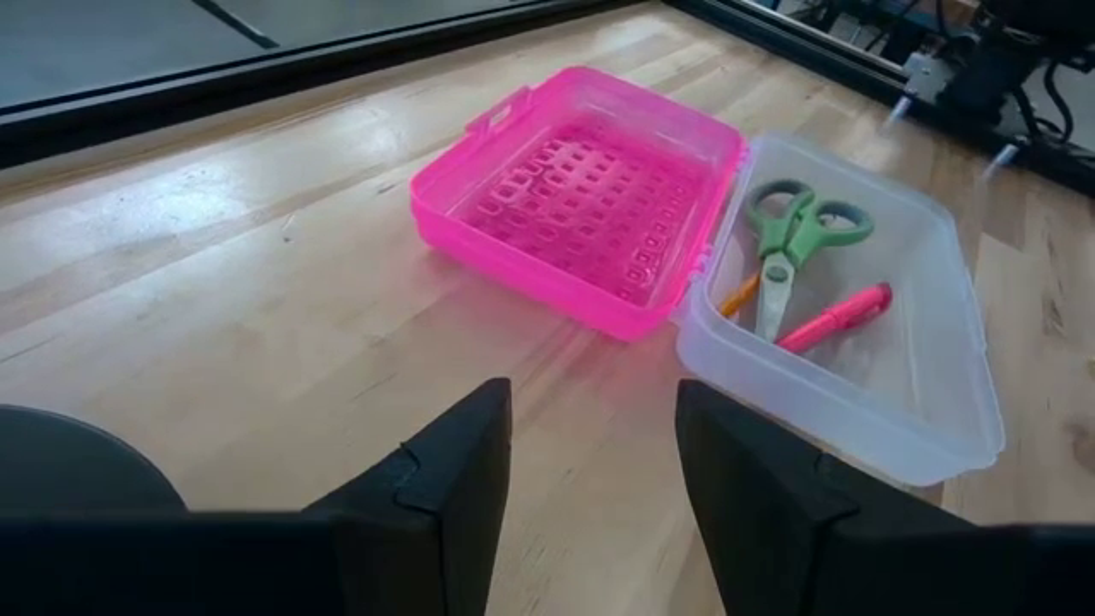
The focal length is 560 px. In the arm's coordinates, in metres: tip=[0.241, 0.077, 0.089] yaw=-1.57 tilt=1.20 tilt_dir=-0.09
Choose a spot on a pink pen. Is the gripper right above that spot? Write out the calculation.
Pink pen: at (834, 320)
Spot straight below the gripper: (514, 594)
Error right in the picture: about 0.153 m
Error up in the picture: about 0.138 m
Picture right, in the arm's axes = (cos(yaw), sin(yaw)) = (cos(-1.57), sin(-1.57)) = (0.001, -1.000)
Picture up, in the arm's axes = (-sin(yaw), cos(yaw)) = (1.000, 0.001)
Move = error right * picture right + error up * picture up = 0.153 * (0.001, -1.000) + 0.138 * (1.000, 0.001) = (0.138, -0.153) m
Target = tip + move = (0.241, 0.077) + (0.138, -0.153) = (0.379, -0.076) m
Length of the move = sqrt(0.138^2 + (-0.153)^2) = 0.206 m
Lined up (within 0.02 m)? 0.206 >= 0.02, so no
